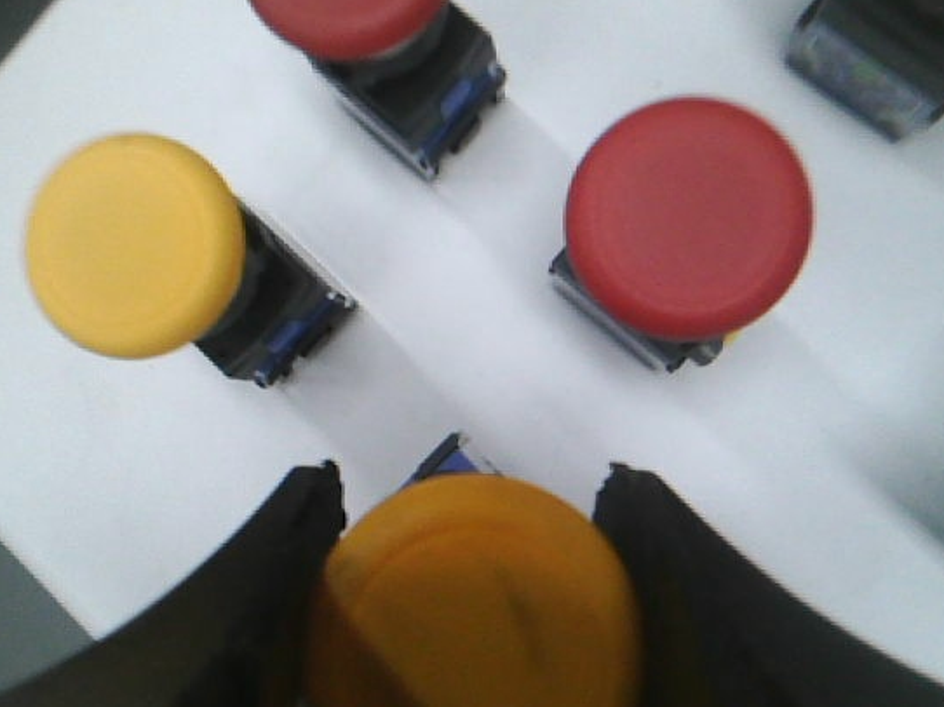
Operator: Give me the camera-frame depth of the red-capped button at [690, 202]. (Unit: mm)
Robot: 146 mm, roughly.
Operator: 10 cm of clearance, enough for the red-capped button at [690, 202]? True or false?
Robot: True.
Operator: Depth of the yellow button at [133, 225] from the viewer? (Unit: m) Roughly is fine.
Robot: Estimated at 0.14 m.
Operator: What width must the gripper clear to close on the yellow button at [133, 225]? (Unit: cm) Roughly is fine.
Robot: I'd say 4 cm.
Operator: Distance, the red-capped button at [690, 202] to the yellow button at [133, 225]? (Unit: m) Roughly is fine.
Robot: Approximately 0.09 m.
